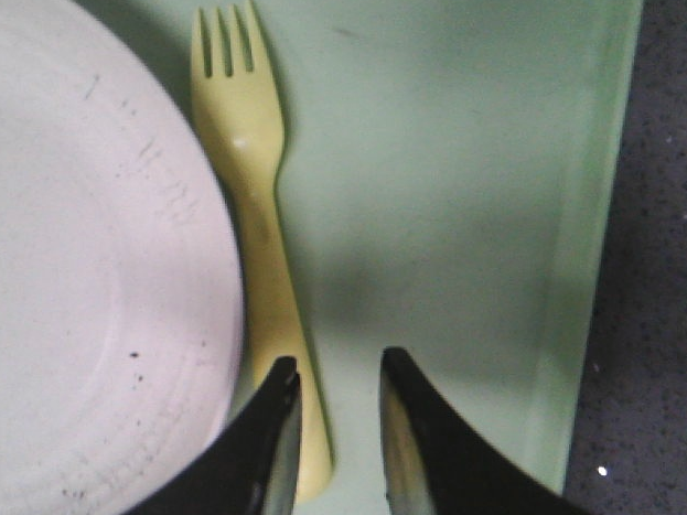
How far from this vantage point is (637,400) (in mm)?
182

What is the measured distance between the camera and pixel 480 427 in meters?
0.180

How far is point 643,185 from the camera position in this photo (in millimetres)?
174

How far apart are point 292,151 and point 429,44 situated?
0.175 ft

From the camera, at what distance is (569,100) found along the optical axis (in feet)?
0.555

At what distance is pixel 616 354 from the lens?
180mm

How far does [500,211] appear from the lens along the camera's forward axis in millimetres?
173

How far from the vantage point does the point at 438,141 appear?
17.0cm

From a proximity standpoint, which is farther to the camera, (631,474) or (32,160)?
(631,474)

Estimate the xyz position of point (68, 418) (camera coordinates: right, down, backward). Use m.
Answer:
(-0.086, 0.050, -0.171)

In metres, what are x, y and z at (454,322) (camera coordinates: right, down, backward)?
(0.036, 0.021, -0.176)

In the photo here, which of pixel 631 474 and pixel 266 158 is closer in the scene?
pixel 266 158

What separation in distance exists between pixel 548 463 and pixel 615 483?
0.031 m

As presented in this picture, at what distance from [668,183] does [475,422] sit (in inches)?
3.87

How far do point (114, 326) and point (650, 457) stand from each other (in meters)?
0.179

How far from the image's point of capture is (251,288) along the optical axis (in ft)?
0.554

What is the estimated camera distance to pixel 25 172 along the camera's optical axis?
16.4 centimetres

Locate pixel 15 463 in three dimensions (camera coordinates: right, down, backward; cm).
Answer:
(-10.3, 6.5, -17.2)

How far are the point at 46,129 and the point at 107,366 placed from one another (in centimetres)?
7.4

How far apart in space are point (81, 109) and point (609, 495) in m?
0.208
